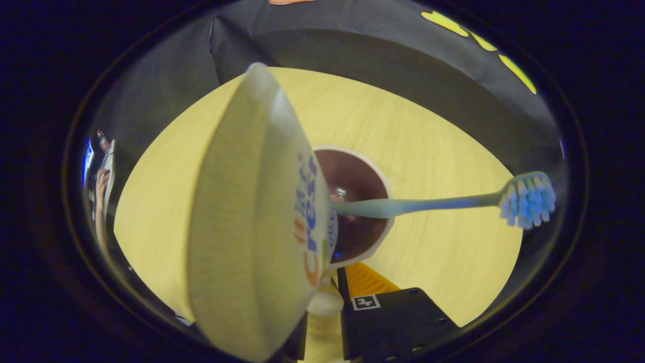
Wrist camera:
Input: Give the depth of point (438, 154) relative to the camera. Use millimeters. A rough figure will do. Tell me briefly.
Output: 256 millimeters.
Input: In terms of depth, which comes first from the camera: point (445, 132) or point (414, 243)? Tell me briefly.
Output: Point (414, 243) is nearer the lens.
Input: What's the camera-distance offset of point (440, 152) beyond point (404, 266)? Use millimeters. A rough figure will do. Tell me briefly.
Output: The gap is 91 millimeters.
Input: What's the depth of point (374, 112) in this frame? Use millimeters. A rough figure will do. Tell me briefly.
Output: Point (374, 112) sits about 286 millimeters away.
Input: From this vantage point, how far off is point (453, 175)? Use millimeters. A rough figure will do. Tell me briefly.
Output: Approximately 240 millimeters.
Input: What is the Euclidean distance between point (438, 154) and point (404, 266)? Use millimeters. A rough figure will do. Tell me briefly.
Output: It comes to 241 millimeters.
